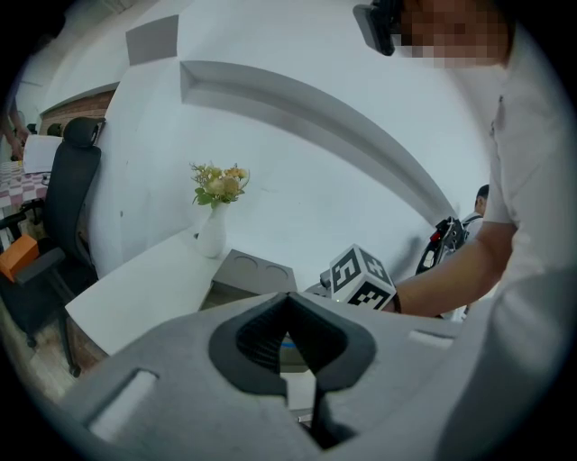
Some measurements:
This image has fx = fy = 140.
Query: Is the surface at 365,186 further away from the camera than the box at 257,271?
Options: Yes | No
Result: Yes
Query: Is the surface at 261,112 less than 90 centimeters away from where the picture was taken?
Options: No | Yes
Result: Yes
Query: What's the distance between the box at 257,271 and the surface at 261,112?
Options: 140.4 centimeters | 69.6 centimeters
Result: 69.6 centimeters
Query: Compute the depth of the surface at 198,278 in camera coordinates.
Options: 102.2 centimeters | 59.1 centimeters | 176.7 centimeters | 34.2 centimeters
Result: 34.2 centimeters
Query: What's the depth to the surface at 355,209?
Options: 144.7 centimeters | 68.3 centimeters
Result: 68.3 centimeters
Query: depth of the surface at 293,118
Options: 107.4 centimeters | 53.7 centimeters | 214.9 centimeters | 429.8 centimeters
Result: 53.7 centimeters
